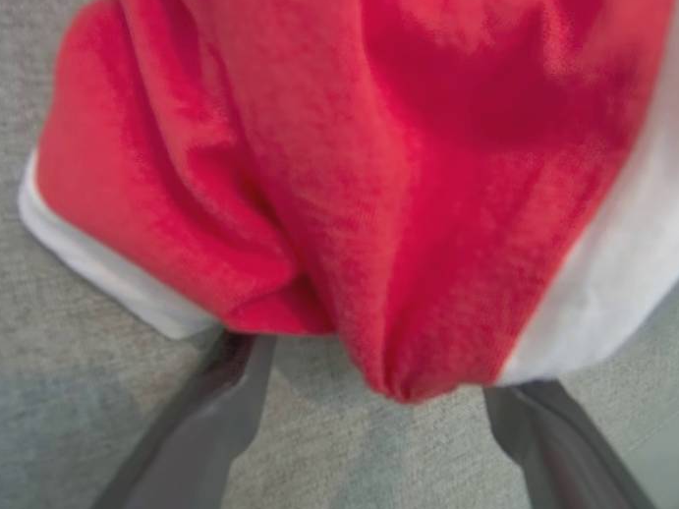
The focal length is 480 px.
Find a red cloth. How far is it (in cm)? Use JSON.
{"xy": [339, 133], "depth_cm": 6.1}
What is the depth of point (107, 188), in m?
0.074
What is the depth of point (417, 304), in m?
0.075
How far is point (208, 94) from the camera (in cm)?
7.1
